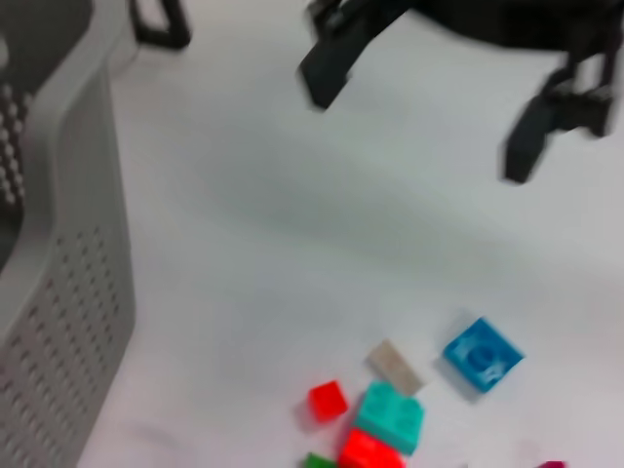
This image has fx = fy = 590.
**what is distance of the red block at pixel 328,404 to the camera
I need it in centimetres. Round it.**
Roughly 30 centimetres from the viewpoint.

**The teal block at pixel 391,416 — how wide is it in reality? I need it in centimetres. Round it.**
Around 3 centimetres, I'd say.

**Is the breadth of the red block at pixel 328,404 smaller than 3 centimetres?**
yes

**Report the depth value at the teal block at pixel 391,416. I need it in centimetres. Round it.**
It's 29 centimetres away.

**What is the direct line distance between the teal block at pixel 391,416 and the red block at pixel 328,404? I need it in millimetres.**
Straight line: 32 millimetres.

